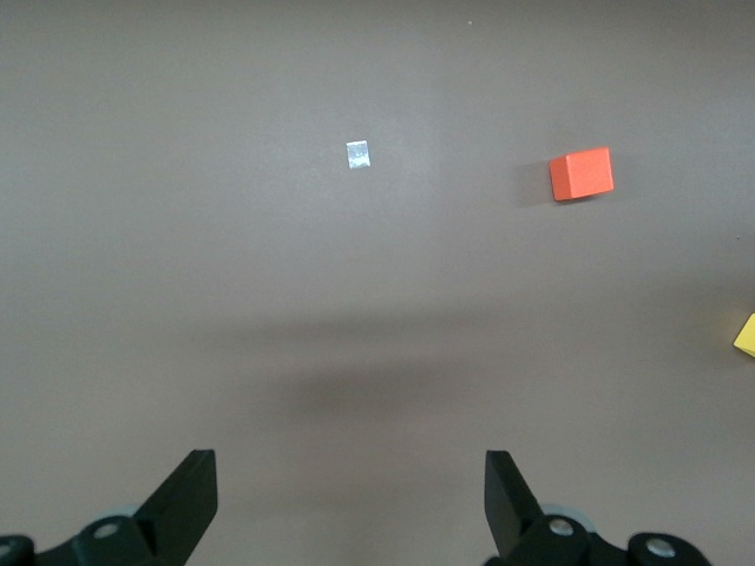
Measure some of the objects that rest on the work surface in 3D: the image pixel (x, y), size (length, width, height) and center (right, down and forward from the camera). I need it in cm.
red block: [577, 175]; [5.8, 5.0, 4.8]; [23.1, -12.5, 52.9] cm

